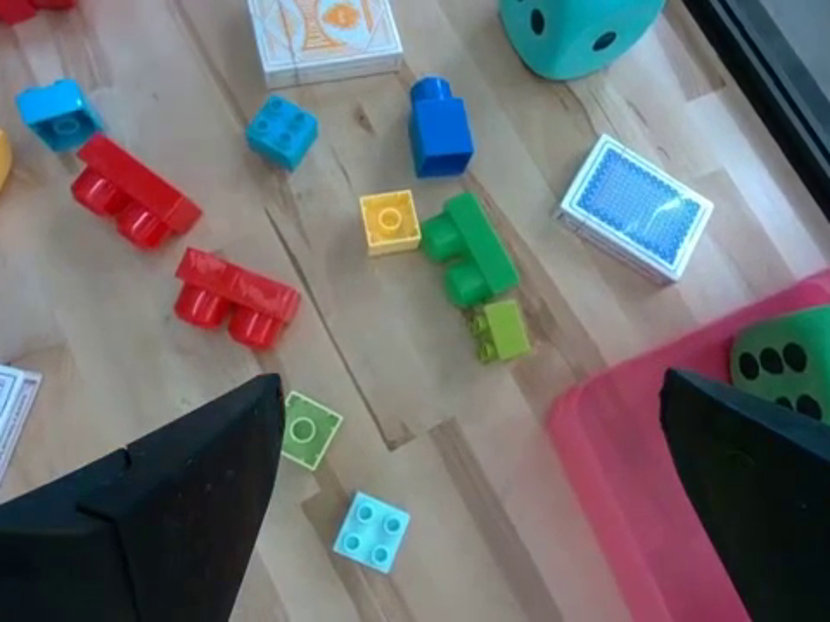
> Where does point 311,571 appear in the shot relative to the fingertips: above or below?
below
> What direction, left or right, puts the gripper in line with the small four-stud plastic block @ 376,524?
left
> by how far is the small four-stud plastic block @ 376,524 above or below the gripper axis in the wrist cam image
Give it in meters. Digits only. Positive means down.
0.158
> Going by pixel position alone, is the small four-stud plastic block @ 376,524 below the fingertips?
yes
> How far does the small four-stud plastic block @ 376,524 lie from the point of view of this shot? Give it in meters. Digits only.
0.300
